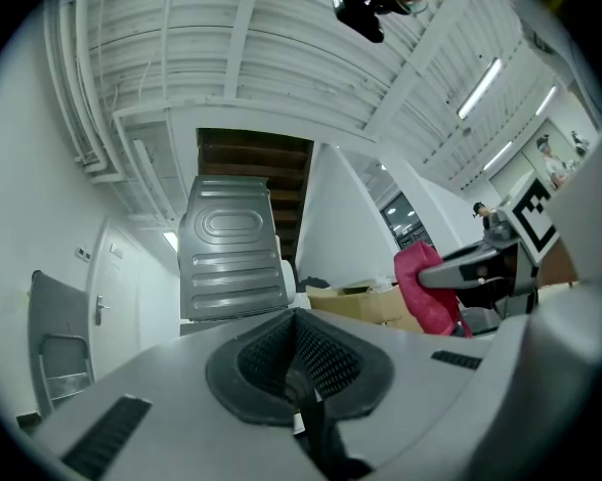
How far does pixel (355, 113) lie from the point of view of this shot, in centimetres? Roughly 146.9 centimetres.
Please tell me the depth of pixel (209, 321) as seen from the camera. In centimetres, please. Pixel (209, 321) sits about 52.6 centimetres away.
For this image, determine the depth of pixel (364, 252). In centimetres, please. Around 127.4 centimetres.
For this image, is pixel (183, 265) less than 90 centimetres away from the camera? Yes.
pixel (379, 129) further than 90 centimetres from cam Yes.
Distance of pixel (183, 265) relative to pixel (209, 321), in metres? About 0.266 metres.
